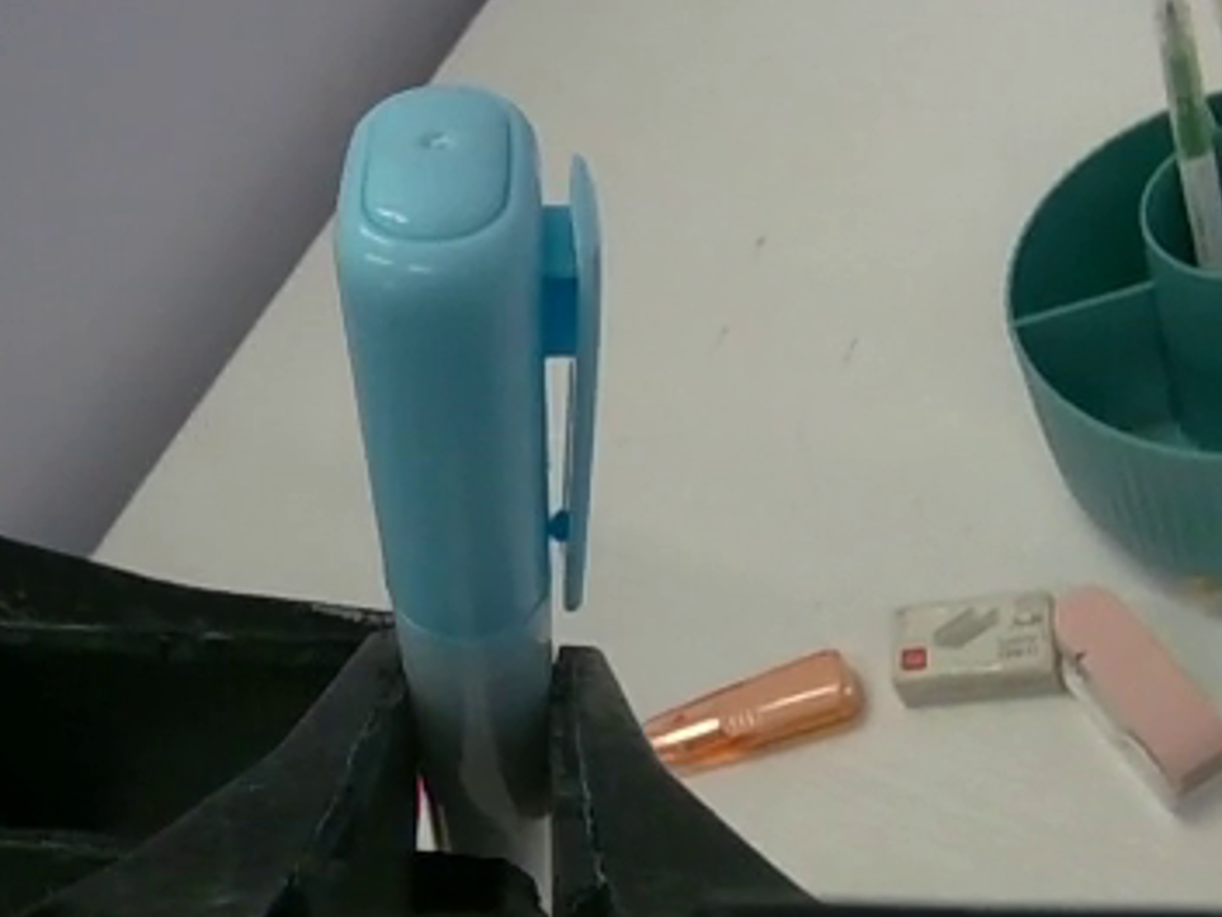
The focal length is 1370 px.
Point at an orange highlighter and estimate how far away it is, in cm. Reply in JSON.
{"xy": [810, 696], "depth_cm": 47.7}
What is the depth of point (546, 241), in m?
0.097
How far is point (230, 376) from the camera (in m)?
0.776
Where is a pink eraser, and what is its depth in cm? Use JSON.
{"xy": [1157, 713], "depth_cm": 39.9}
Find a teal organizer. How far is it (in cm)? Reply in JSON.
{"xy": [1195, 394], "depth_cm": 42.4}
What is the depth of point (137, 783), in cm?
17.6
